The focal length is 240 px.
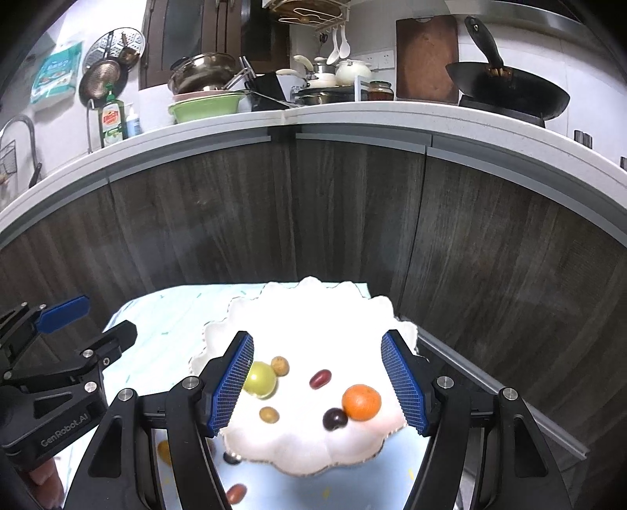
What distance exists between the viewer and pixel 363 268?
0.507m

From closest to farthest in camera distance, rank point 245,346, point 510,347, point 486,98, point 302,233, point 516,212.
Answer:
point 245,346 → point 516,212 → point 510,347 → point 486,98 → point 302,233

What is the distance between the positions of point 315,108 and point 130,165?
397 millimetres

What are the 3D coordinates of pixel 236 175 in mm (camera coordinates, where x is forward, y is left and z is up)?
(519, 191, 223)

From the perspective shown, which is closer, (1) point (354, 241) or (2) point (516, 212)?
(2) point (516, 212)

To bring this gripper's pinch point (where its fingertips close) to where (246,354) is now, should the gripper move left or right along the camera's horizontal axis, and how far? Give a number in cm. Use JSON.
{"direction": "left", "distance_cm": 3.4}

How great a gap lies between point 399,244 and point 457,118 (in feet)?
0.776

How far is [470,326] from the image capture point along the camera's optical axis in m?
0.331

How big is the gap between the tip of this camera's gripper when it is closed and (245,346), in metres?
0.042

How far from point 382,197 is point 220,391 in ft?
1.290

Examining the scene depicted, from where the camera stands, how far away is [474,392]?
68 millimetres

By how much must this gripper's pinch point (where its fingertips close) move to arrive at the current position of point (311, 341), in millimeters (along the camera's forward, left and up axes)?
(227, 10, -74)

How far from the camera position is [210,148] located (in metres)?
0.449

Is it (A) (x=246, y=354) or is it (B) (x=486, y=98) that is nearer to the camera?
(A) (x=246, y=354)

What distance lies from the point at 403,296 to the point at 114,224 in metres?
0.624

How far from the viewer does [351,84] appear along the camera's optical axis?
2.457ft

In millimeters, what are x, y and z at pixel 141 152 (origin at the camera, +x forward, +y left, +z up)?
(342, 347, 231)

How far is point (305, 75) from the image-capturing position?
84.8 cm

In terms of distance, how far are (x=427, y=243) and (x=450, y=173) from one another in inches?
4.71

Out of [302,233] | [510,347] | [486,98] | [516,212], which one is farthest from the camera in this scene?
[302,233]

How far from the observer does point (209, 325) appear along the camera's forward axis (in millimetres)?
299

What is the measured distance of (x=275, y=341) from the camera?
35.6 centimetres

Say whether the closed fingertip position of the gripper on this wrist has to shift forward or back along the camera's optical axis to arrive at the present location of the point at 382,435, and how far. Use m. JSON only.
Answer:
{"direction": "forward", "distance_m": 0.065}

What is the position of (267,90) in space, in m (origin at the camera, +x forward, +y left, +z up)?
(0.804, 0.211, 0.762)

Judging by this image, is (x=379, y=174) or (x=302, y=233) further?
(x=302, y=233)

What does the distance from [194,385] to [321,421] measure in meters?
0.231

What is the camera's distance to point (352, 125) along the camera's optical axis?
1.245 feet
